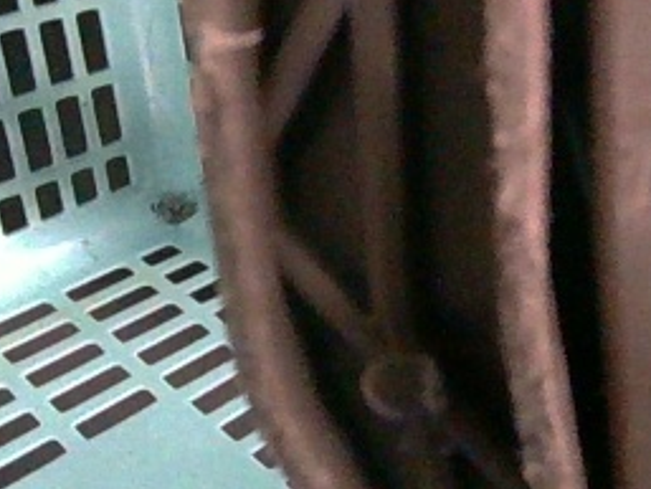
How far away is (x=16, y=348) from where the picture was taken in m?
0.332

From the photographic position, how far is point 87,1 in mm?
341

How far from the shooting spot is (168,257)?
36.3cm

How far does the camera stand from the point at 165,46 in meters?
0.363

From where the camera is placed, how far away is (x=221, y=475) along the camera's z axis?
0.279 meters

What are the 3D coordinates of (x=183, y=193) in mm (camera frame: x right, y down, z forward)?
(-51, -19, 380)

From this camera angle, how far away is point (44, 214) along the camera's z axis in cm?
35.4

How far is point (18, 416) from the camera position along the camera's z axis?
30.6 cm

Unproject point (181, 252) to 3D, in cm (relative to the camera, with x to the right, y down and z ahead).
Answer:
(-5.0, 0.2, 36.6)

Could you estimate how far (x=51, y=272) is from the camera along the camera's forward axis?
1.176 ft

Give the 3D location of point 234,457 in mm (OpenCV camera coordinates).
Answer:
(-24, 57, 284)

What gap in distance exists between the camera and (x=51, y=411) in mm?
306
